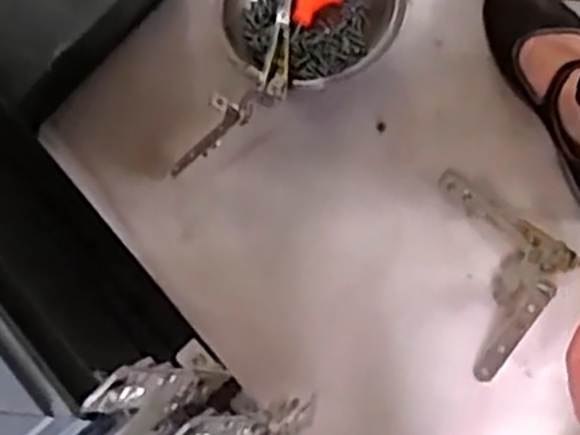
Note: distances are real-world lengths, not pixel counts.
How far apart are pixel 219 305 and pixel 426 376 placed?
0.653ft

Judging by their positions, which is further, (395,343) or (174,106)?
(174,106)

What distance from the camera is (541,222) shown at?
789mm

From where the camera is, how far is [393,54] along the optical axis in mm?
830

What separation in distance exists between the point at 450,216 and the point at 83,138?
374 millimetres

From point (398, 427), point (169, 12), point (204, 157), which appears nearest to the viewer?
point (398, 427)

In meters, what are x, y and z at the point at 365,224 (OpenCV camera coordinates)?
(0.072, 0.006, 0.805)

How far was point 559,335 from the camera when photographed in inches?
29.31

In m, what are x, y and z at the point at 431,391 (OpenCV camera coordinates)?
(0.127, 0.155, 0.749)

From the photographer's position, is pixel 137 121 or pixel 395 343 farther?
pixel 137 121

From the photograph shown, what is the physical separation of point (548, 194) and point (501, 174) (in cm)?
4.9

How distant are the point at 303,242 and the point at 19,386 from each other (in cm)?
46.0

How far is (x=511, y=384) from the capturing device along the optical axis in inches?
29.17

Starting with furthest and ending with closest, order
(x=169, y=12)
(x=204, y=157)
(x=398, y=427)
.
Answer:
(x=169, y=12) → (x=204, y=157) → (x=398, y=427)

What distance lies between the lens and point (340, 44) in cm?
84.8

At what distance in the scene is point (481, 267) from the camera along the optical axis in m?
0.780

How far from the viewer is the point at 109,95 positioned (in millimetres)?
890

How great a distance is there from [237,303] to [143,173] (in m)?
0.163

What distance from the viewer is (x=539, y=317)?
75.0 centimetres

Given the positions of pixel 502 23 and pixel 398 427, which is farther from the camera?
pixel 502 23

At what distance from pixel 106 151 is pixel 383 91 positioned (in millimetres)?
280

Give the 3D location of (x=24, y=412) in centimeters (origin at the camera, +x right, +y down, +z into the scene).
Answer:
(-10.8, 8.0, 36.0)

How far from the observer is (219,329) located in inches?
30.45
